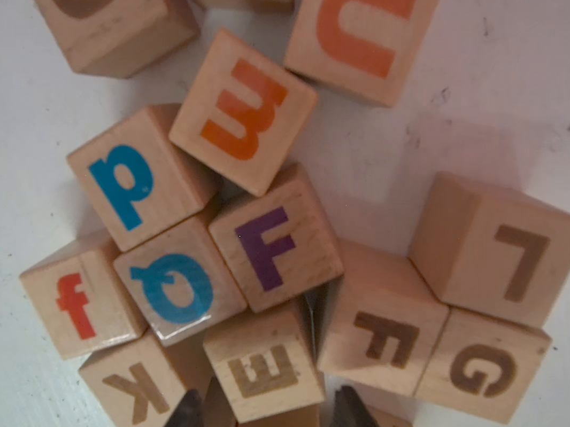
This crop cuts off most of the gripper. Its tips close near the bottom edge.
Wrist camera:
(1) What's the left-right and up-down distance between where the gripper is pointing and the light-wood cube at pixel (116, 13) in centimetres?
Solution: 4.0 cm left, 8.7 cm up
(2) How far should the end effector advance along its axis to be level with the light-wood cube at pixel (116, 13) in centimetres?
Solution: 3.6 cm
